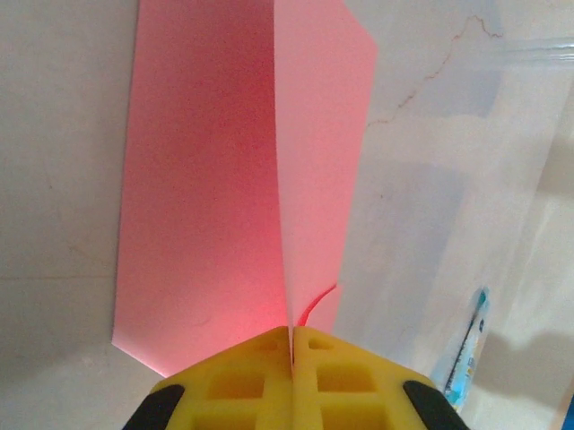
Q: I want to know how far the point at (440, 147) is from the camera.
A: approximately 21.7 cm
Q: Next: the point at (540, 413) or the point at (447, 102), which is closer to the camera?
A: the point at (447, 102)
Q: Estimate depth: the point at (349, 346).
A: approximately 7.8 cm
Q: What's the depth to the point at (462, 273)?
A: approximately 33.9 cm
Q: Work out which of the point at (468, 123) and the point at (459, 356) is closer to the camera.
A: the point at (468, 123)
Q: how far apart the point at (440, 147) and the point at (447, 102)
A: approximately 2.7 cm
Q: Could you work out the distance between the point at (459, 356) and the point at (540, 413)?
A: approximately 27.8 cm
